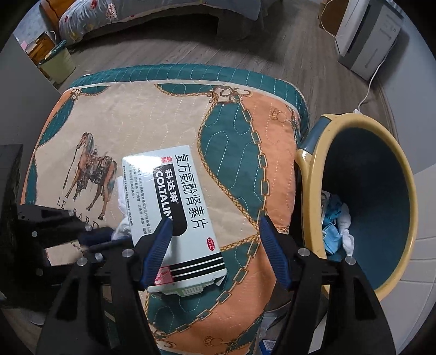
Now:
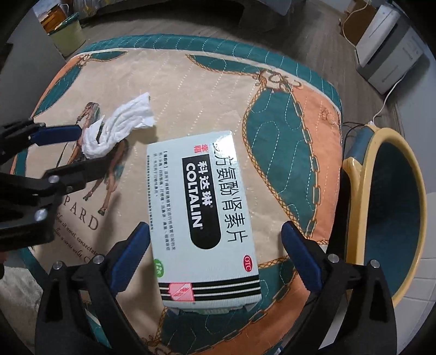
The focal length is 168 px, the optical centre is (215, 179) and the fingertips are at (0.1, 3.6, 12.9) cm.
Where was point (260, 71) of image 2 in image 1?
[213, 89]
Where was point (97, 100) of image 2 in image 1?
[90, 130]
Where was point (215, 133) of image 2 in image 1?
[177, 147]
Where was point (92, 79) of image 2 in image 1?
[84, 112]
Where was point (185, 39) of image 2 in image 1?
[153, 70]
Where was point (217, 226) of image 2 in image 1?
[183, 217]
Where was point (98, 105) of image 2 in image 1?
[91, 135]
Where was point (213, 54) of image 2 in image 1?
[175, 81]
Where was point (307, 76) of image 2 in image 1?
[257, 82]
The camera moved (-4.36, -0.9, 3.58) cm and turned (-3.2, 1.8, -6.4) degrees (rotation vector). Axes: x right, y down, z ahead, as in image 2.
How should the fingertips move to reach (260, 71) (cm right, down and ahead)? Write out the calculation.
In image 1: (213, 89)
Lens distortion: too large to triangulate
Depth by eye: about 15.0 cm
Right of the camera: about 4.8 cm
Down from the camera: about -11.6 cm
Offset = (right, down, depth) - fingertips = (4.8, -11.6, 15.0) - (0.1, 3.6, 12.9) = (4.7, -15.2, 2.1) cm
Between the fingers? no
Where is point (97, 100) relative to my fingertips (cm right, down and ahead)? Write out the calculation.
In image 1: (90, 130)
Lens distortion: too large to triangulate
Depth by eye: about 15.9 cm
Right of the camera: about -15.3 cm
Down from the camera: about -10.2 cm
Offset = (right, down, depth) - fingertips = (-15.3, -10.2, 15.9) - (0.1, 3.6, 12.9) = (-15.4, -13.8, 3.0) cm
Between the fingers? no
